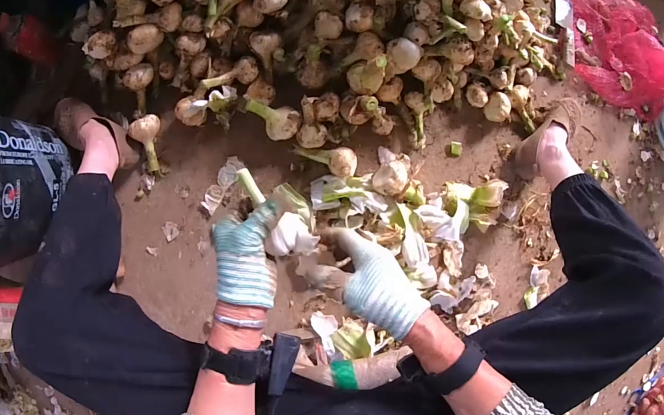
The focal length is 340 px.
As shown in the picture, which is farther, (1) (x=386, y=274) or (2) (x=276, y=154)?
(2) (x=276, y=154)

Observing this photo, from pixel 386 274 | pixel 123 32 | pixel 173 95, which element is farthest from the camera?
pixel 173 95

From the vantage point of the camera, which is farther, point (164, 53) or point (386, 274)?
point (164, 53)

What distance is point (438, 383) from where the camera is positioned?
300mm

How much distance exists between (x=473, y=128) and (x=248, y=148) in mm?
417

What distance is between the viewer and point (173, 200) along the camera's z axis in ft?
1.929

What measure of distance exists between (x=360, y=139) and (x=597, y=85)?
1.965 feet

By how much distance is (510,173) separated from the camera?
0.610 metres

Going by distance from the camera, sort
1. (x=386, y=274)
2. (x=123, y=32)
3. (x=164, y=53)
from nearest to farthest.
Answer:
1. (x=386, y=274)
2. (x=123, y=32)
3. (x=164, y=53)

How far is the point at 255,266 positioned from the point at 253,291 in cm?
2.4

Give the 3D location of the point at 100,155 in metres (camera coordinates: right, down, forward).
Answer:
(-0.384, -0.096, 0.472)

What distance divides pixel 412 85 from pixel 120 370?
59.3 cm

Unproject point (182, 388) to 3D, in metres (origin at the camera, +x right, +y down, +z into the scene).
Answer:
(-0.158, 0.184, 0.294)

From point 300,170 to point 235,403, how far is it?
1.312 feet

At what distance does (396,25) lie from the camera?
50.3cm

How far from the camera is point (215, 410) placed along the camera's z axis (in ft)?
0.897

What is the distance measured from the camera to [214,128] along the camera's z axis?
0.587 metres

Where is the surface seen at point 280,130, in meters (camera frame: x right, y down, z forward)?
(-0.084, -0.126, 0.545)

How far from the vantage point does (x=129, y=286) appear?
23.07 inches

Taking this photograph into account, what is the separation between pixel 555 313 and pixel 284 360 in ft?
1.018

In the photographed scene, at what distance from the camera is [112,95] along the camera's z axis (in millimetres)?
548

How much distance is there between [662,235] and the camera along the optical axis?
2.103ft
